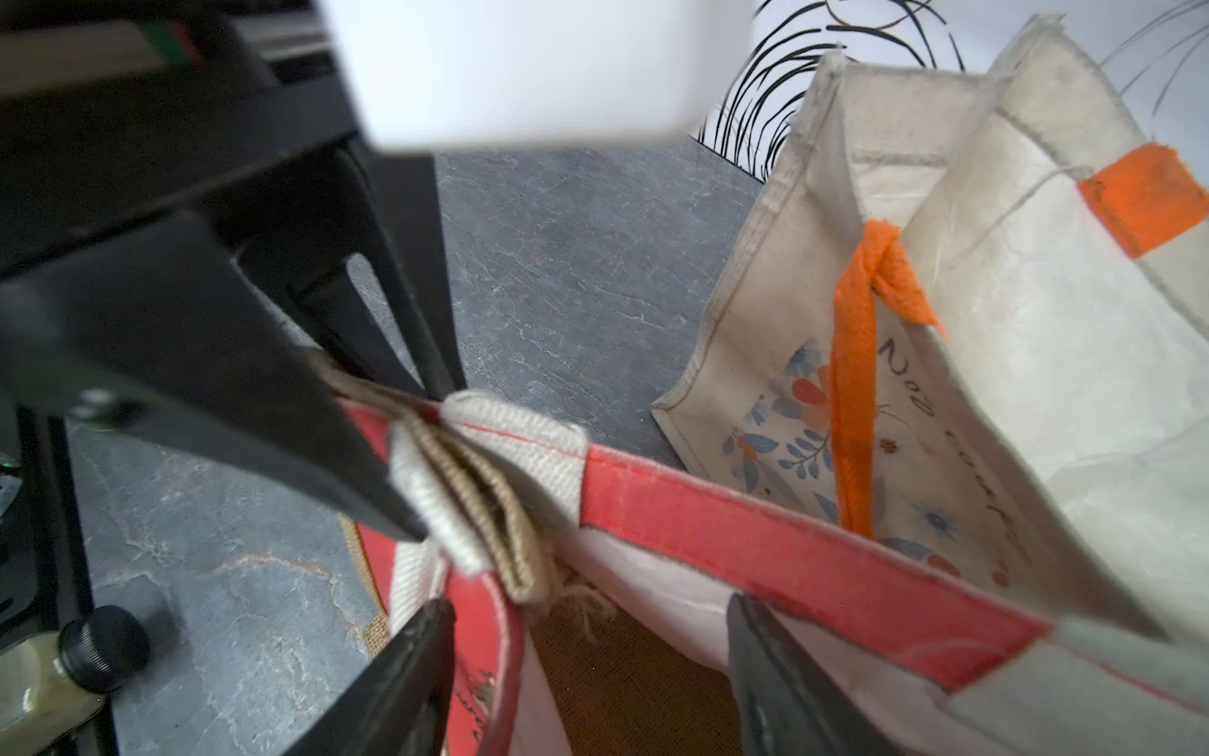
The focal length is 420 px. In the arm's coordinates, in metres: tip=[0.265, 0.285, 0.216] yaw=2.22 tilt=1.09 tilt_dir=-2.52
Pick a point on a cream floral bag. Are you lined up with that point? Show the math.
Cream floral bag: at (1013, 394)
Going straight down, the gripper lands at: (571, 674)
Offset right in the picture ≈ 0.209 m
Offset up in the picture ≈ 0.104 m
Picture right, in the arm's axes = (cos(yaw), sin(yaw)) = (cos(2.22), sin(2.22)) = (-0.605, 0.797)
Picture up, in the arm's axes = (-sin(yaw), cos(yaw)) = (-0.797, -0.605)
Move = offset right * picture right + offset up * picture up = 0.209 * (-0.605, 0.797) + 0.104 * (-0.797, -0.605) = (-0.209, 0.104) m
New position = tip + move = (0.265, 0.285) + (-0.209, 0.104) = (0.056, 0.389) m
Length of the move = sqrt((-0.209)^2 + 0.104^2) = 0.233 m
Lined up (within 0.02 m)? 0.233 >= 0.02, so no
